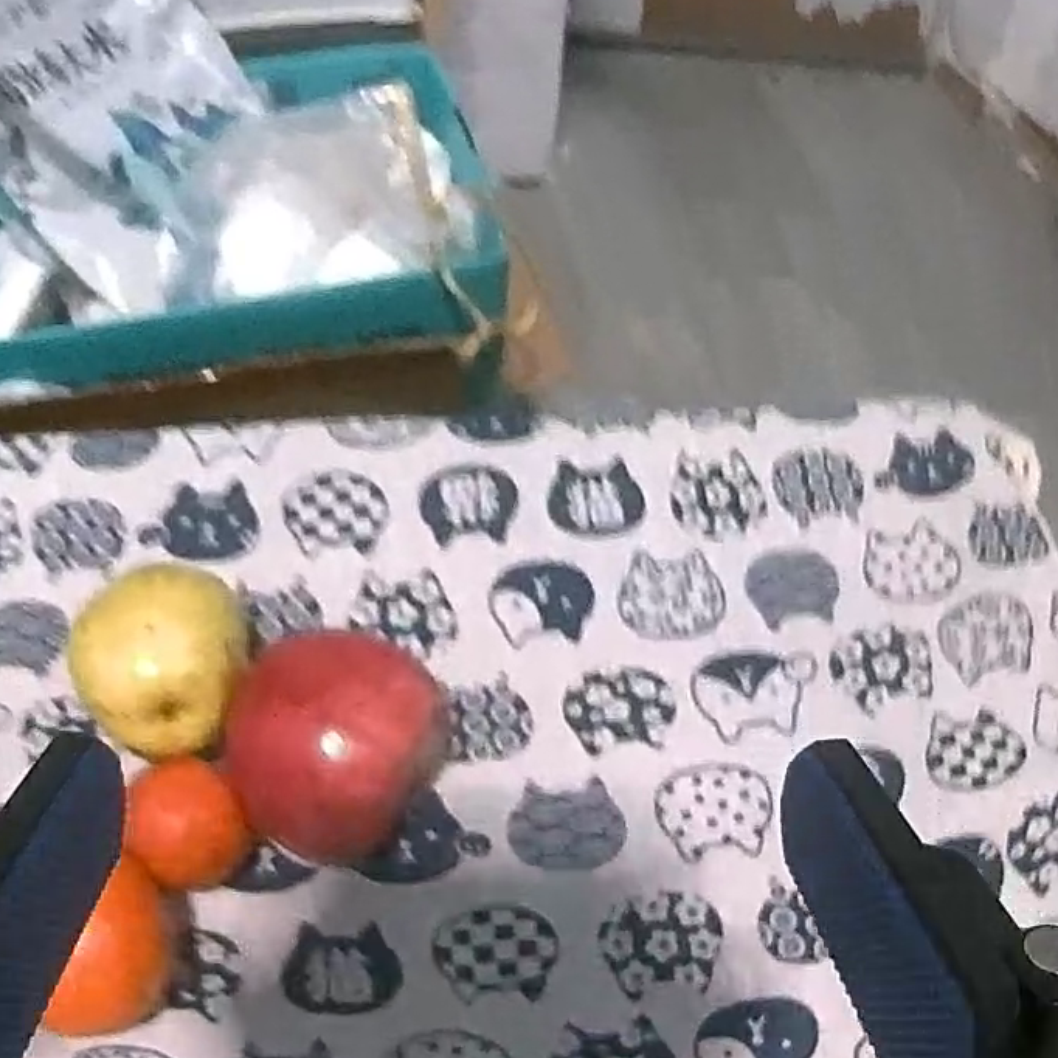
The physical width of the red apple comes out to six centimetres.
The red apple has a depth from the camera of twenty-seven centimetres.
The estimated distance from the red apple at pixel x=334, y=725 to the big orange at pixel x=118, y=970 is ten centimetres.
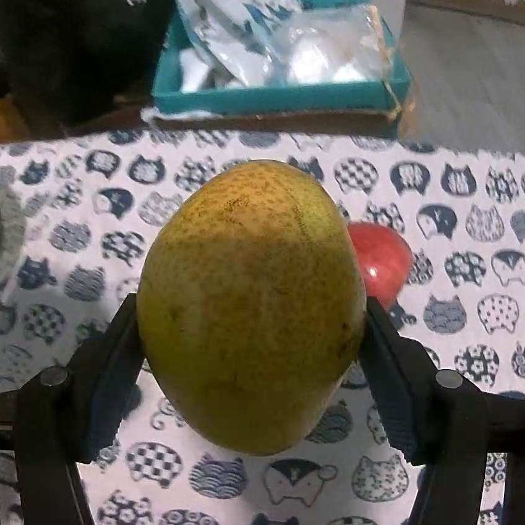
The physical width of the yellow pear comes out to six centimetres.
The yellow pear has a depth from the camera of eight centimetres.
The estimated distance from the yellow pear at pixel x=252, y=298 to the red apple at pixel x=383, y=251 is nineteen centimetres.
